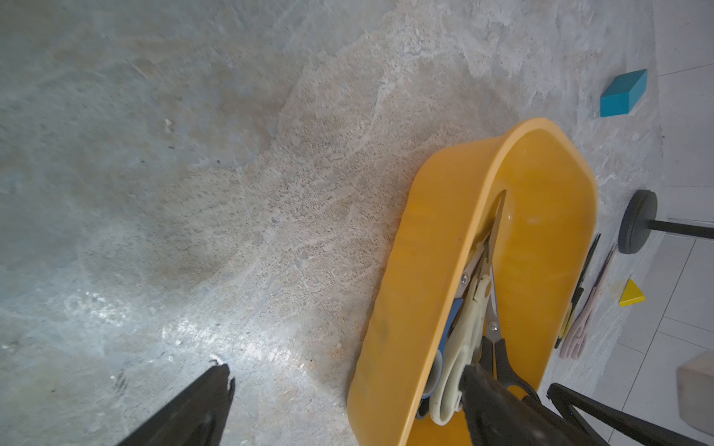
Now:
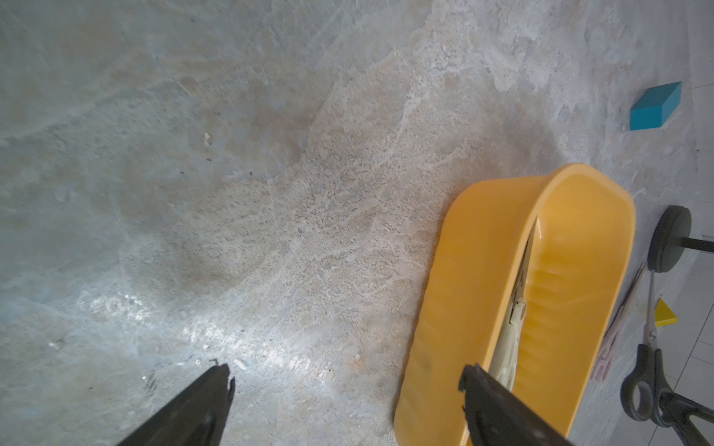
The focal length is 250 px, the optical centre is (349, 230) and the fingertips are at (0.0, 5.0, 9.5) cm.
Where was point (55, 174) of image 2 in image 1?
out of view
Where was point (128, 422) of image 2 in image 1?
[98, 424]
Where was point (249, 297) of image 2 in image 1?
[223, 290]
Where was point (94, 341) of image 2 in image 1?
[53, 341]
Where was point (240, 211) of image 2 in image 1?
[209, 201]
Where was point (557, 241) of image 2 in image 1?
[526, 221]
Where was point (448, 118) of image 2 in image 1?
[423, 104]
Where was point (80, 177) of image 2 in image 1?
[26, 166]
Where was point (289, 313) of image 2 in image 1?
[266, 305]
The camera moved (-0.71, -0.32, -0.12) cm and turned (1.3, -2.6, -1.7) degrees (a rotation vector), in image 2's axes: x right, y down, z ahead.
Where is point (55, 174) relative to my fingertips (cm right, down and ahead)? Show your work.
Same point in image 1: out of view, so can't triangulate
Estimated depth ≈ 9.1 cm
Right of the camera = (x − centre x) × depth ÷ focal length = (55 − 349) × 9.1 ÷ 250 = -10.7 cm
Down from the camera = (y − centre y) × depth ÷ focal length = (174 − 230) × 9.1 ÷ 250 = -2.0 cm
From the fingertips = (right, down, depth) − fingertips = (-10.7, -2.0, 9.1) − (0.0, 5.0, 9.5) = (-10.7, -7.0, -0.4) cm
Would the fingertips close on that exact spot? no
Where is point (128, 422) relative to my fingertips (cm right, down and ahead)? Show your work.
Same point in image 1: (98, 424)
Lens distortion: small
Without the rotation = (98, 424) rotated by (-1.3, 2.6, 1.7) degrees = (110, 417)
Parallax in x = 110 − 128 = -18 px
Pixels from centre = 110 − 349 = -239 px
Depth = (focal length × move right − pixels from centre × move ahead) ÷ parallax = (250 × (-0.71) − (-239) × (-0.12)) ÷ (-18) = (-177.5 − 28.68) ÷ (-18) = -206.18 ÷ (-18) = 11.5 cm
Right of the camera ≈ -10.2 cm
Down from the camera ≈ 8.3 cm
From the fingertips = (right, down, depth) − fingertips = (-10.2, 8.3, 11.5) − (0.0, 5.0, 9.5) = (-10.2, 3.3, 2.0) cm
Would the fingertips close on that exact spot? no
